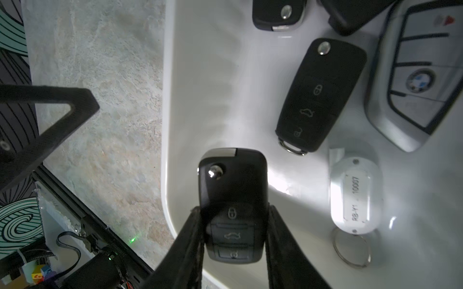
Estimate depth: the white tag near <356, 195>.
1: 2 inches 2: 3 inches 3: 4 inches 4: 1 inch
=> 3
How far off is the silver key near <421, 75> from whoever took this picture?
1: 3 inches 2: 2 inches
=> 1
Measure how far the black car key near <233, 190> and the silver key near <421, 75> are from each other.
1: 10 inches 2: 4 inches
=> 2
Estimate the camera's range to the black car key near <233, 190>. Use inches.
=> 3 inches.
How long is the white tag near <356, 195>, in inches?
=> 2 inches.
